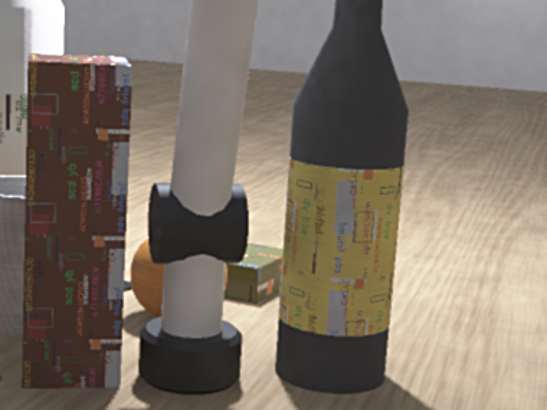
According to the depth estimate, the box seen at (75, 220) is 0.647 m from the camera.
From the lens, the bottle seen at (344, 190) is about 0.666 m away.
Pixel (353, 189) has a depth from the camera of 0.666 m.
